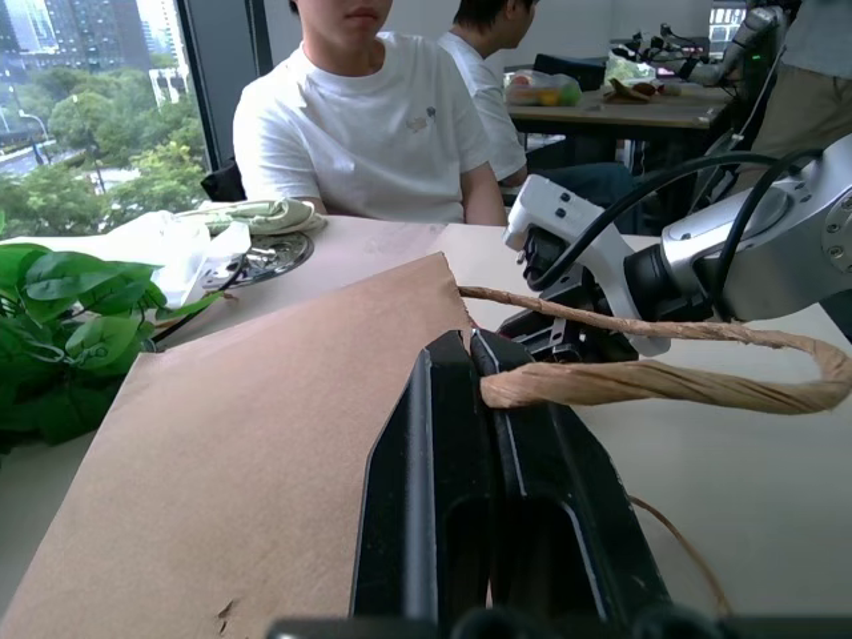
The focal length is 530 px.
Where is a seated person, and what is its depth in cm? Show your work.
Position in the image: (361, 119)
Edge pixels: (238, 103), (479, 114)
Apparent size = √((479 − 238)² + (114 − 103)²) = 241 px
Real size ≈ 40.2 cm
Distance from the camera = focal length × real size / apparent size = 530 × 40.2 / 241 = 88.4 cm
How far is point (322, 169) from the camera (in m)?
0.836
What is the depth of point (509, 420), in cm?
6.6
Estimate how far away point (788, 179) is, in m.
0.250
